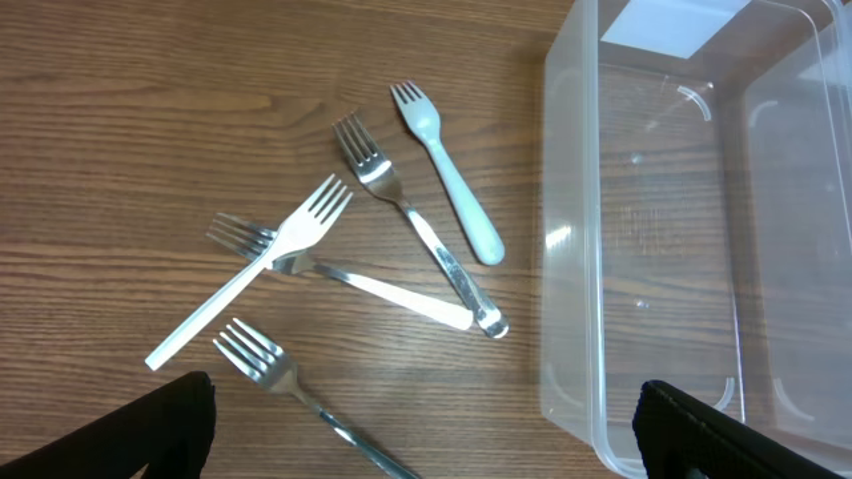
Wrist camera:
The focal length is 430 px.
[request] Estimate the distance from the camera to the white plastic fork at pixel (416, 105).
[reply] 32.9 cm
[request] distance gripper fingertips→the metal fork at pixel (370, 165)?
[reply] 24.1 cm
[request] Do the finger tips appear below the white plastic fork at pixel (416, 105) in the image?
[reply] yes
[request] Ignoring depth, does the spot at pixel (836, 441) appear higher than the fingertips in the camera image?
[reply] no
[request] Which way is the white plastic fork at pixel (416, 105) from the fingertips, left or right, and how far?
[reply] 0.9 cm to the left
